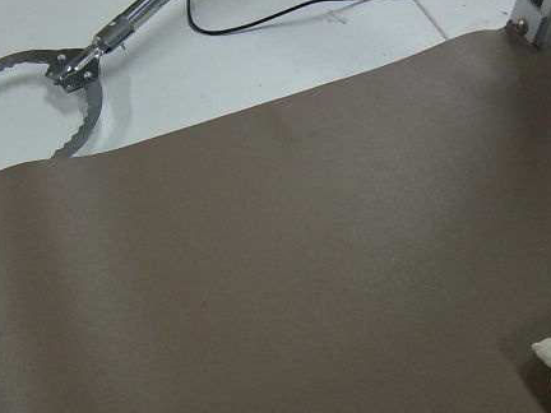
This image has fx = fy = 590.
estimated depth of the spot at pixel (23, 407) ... 10.4 in
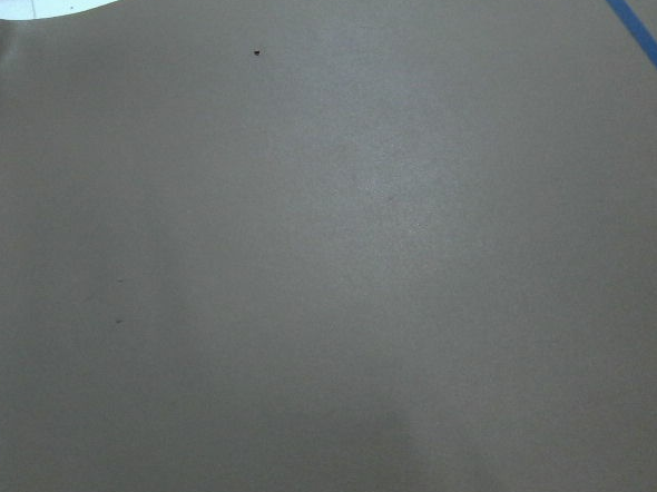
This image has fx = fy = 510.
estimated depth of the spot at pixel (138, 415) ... 9.3 in
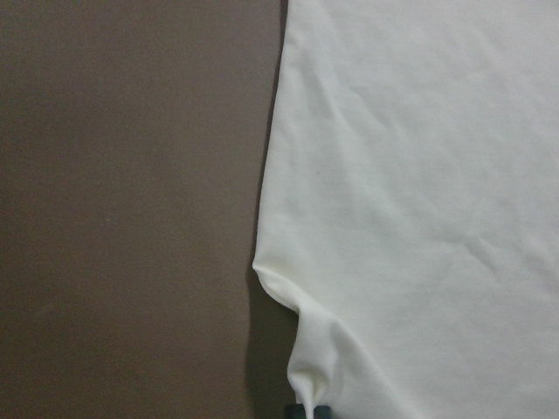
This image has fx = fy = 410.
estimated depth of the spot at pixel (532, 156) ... 8.0 in
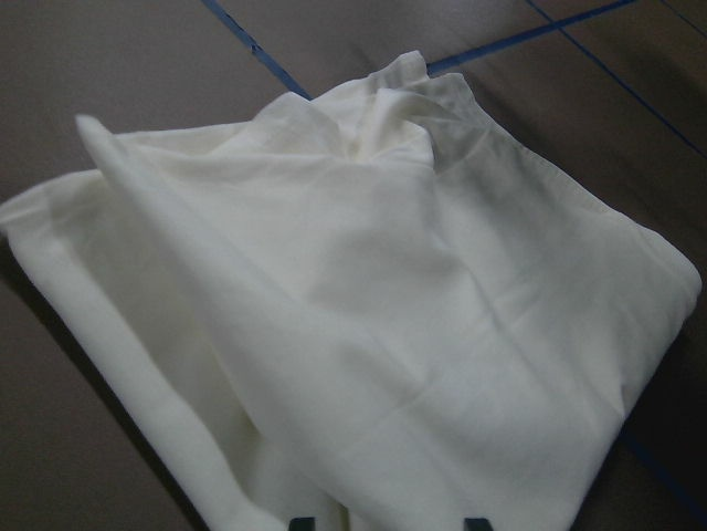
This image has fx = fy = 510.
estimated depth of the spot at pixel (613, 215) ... 15.3 in
